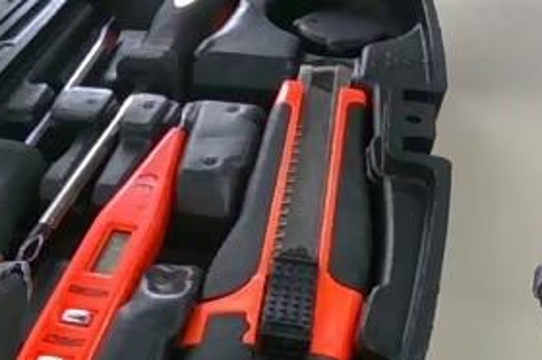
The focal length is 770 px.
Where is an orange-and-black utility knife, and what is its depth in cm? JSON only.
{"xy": [273, 324], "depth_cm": 16.2}
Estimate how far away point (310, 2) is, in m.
0.31
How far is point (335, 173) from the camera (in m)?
0.21
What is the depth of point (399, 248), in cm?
18.2
